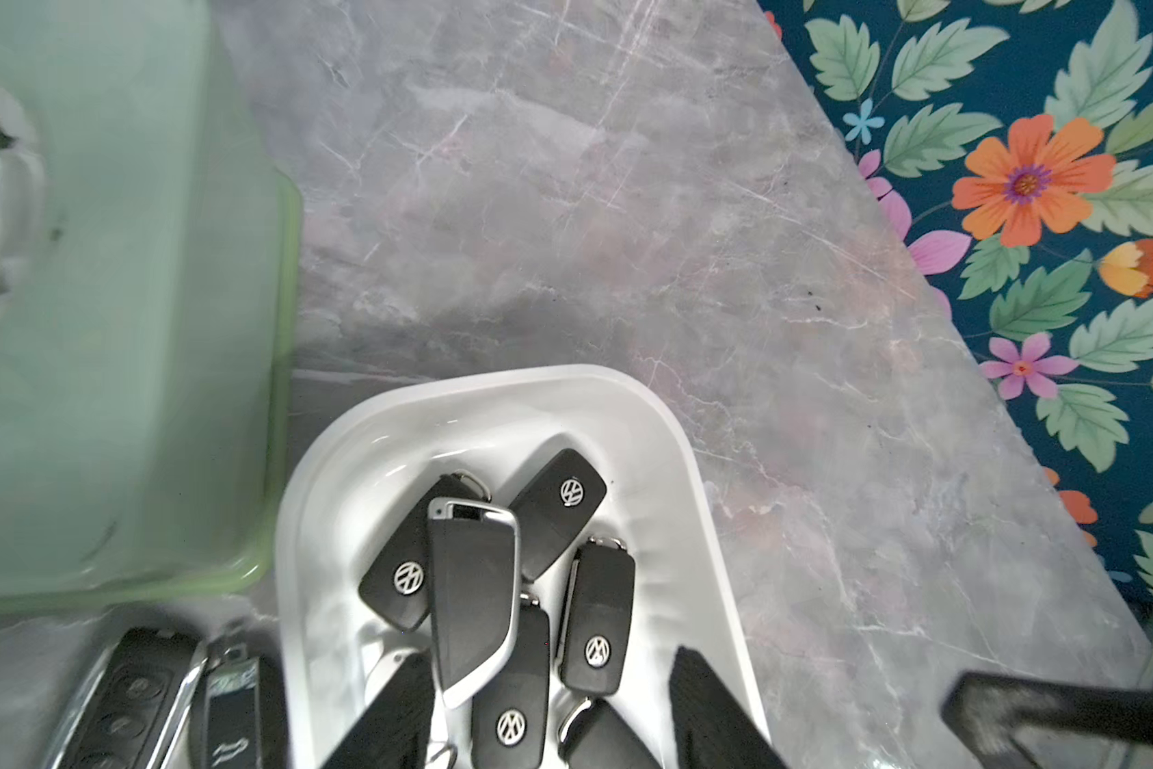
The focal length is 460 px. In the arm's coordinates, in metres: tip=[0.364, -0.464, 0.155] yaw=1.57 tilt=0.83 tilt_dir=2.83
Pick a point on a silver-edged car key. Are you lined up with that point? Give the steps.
Silver-edged car key: at (474, 598)
Spot straight below the gripper: (483, 623)
Error right in the picture ≈ -0.005 m
Error up in the picture ≈ 0.009 m
Picture right, in the arm's axes = (cos(yaw), sin(yaw)) = (cos(1.57), sin(1.57)) = (0.001, 1.000)
Picture up, in the arm's axes = (-sin(yaw), cos(yaw)) = (-1.000, 0.001)
Move = error right × picture right + error up × picture up = -0.005 × (0.001, 1.000) + 0.009 × (-1.000, 0.001) = (-0.009, -0.005) m
Target = tip + move = (0.364, -0.464) + (-0.009, -0.005) = (0.355, -0.469) m
Distance to move = √((-0.009)² + (-0.005)²) = 0.010 m
Lined up (within 0.02 m)? 0.010 < 0.02, so yes
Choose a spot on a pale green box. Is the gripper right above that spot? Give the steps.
Pale green box: at (103, 356)
Spot straight below the gripper: (483, 623)
Error right in the picture ≈ -0.108 m
Error up in the picture ≈ 0.066 m
Picture right, in the arm's axes = (cos(yaw), sin(yaw)) = (cos(1.57), sin(1.57)) = (0.001, 1.000)
Picture up, in the arm's axes = (-sin(yaw), cos(yaw)) = (-1.000, 0.001)
Move = error right × picture right + error up × picture up = -0.108 × (0.001, 1.000) + 0.066 × (-1.000, 0.001) = (-0.066, -0.108) m
Target = tip + move = (0.364, -0.464) + (-0.066, -0.108) = (0.298, -0.572) m
Distance to move = √((-0.066)² + (-0.108)²) = 0.127 m
Lined up (within 0.02 m)? 0.127 ≥ 0.02, so no
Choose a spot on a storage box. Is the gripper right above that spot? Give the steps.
Storage box: at (652, 473)
Spot straight below the gripper: (483, 623)
Error right in the picture ≈ 0.078 m
Error up in the picture ≈ 0.061 m
Picture right, in the arm's axes = (cos(yaw), sin(yaw)) = (cos(1.57), sin(1.57)) = (0.001, 1.000)
Picture up, in the arm's axes = (-sin(yaw), cos(yaw)) = (-1.000, 0.001)
Move = error right × picture right + error up × picture up = 0.078 × (0.001, 1.000) + 0.061 × (-1.000, 0.001) = (-0.061, 0.078) m
Target = tip + move = (0.364, -0.464) + (-0.061, 0.078) = (0.303, -0.386) m
Distance to move = √((-0.061)² + 0.078²) = 0.099 m
Lined up (within 0.02 m)? 0.099 ≥ 0.02, so no
